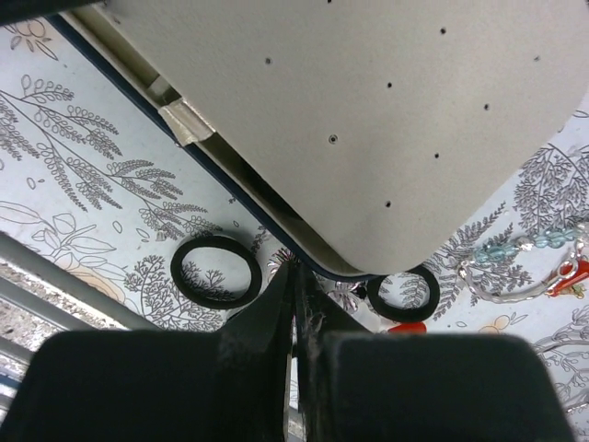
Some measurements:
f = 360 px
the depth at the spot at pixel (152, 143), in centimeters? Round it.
14
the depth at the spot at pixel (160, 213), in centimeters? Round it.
15
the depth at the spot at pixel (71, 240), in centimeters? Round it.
15
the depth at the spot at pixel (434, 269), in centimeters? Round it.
18
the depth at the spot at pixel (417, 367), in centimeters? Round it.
3
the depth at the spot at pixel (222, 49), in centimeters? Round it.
9
